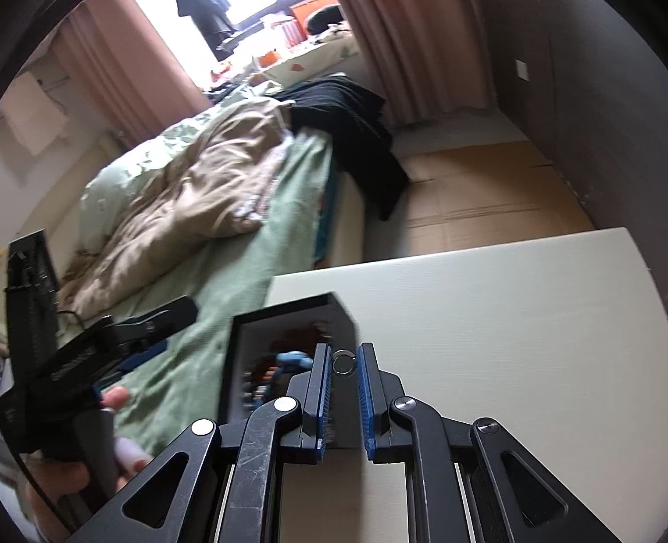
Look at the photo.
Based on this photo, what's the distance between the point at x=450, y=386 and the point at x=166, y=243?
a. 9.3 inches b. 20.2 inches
b

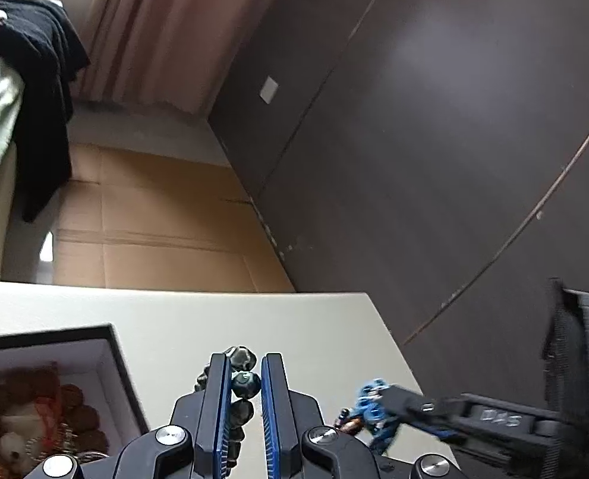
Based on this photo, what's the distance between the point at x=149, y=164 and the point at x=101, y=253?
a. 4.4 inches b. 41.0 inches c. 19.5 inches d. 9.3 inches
c

